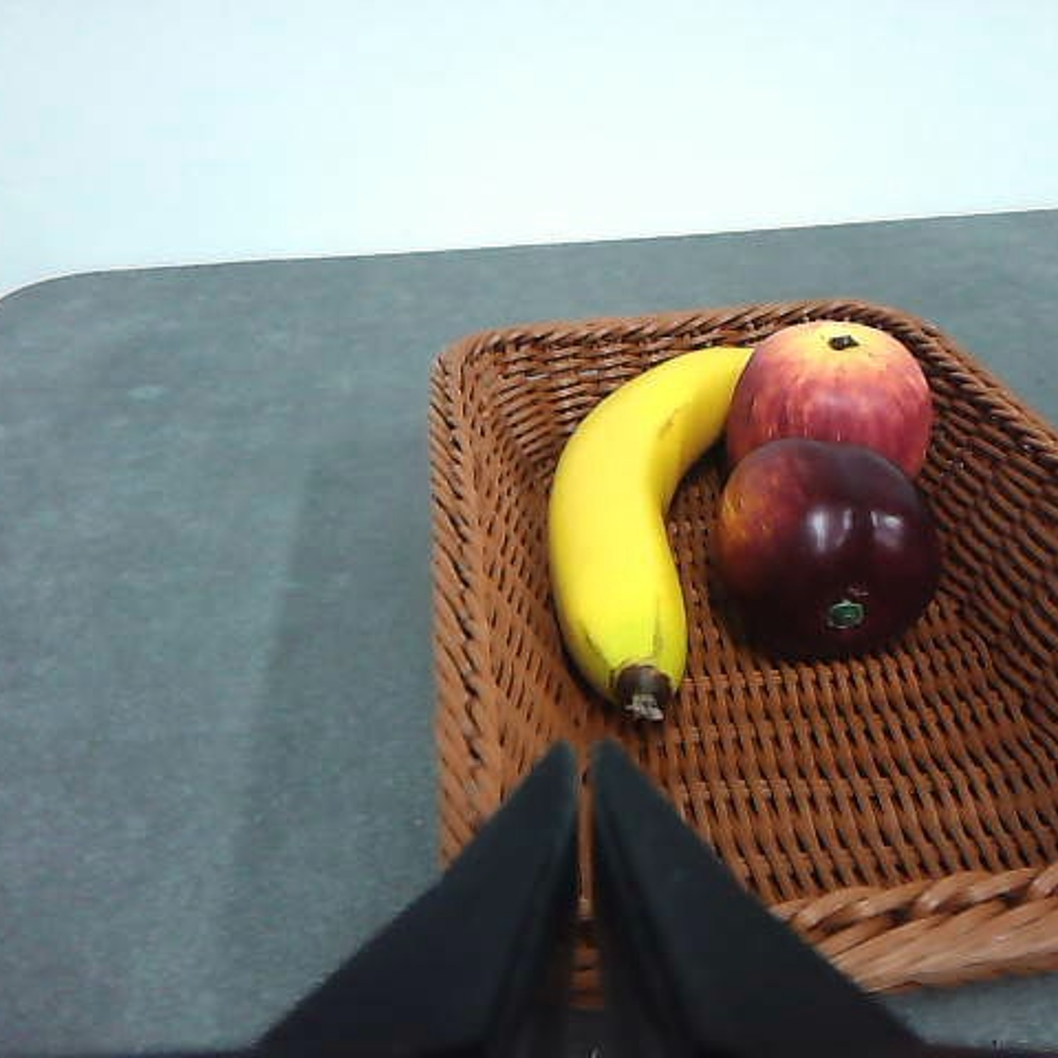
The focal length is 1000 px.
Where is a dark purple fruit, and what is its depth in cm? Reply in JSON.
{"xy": [827, 545], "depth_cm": 28.3}
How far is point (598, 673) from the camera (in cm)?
26.9
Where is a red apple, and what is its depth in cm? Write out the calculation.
Location: (827, 395)
Edges: (738, 387), (933, 404)
Apparent size = √((933 - 738)² + (404 - 387)²) = 196 px
Physical size ≈ 6.8 cm
Distance = focal length · physical size / apparent size = 1000 · 6.8 / 196 = 34.7 cm
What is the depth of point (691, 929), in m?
0.080
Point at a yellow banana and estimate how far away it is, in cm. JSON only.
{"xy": [624, 516], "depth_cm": 31.0}
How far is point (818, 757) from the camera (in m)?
0.279
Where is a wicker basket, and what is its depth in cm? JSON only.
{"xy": [1032, 884], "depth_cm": 18.4}
